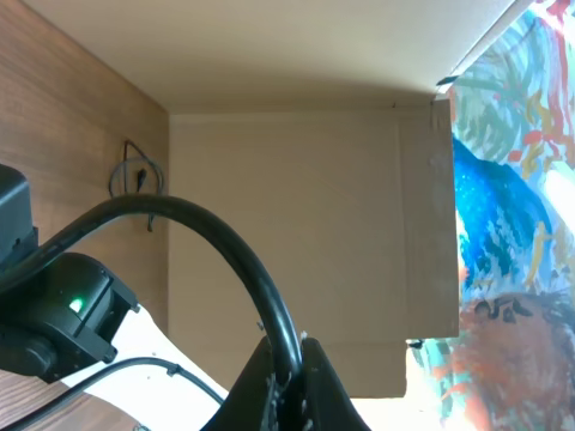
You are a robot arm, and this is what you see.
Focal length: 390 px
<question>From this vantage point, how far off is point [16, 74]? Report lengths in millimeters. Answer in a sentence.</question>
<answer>The distance from the camera to point [16, 74] is 553 mm.</answer>
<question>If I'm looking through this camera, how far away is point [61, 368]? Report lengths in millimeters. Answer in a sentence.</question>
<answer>Point [61, 368] lies at roughly 265 mm from the camera.</answer>
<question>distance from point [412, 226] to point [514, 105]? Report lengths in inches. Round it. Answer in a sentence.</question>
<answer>The 3D distance between point [412, 226] and point [514, 105] comes to 77 in.</answer>
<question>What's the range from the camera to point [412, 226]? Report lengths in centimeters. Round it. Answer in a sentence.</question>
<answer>Point [412, 226] lies at roughly 103 cm from the camera.</answer>
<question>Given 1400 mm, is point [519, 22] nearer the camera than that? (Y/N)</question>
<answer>N</answer>
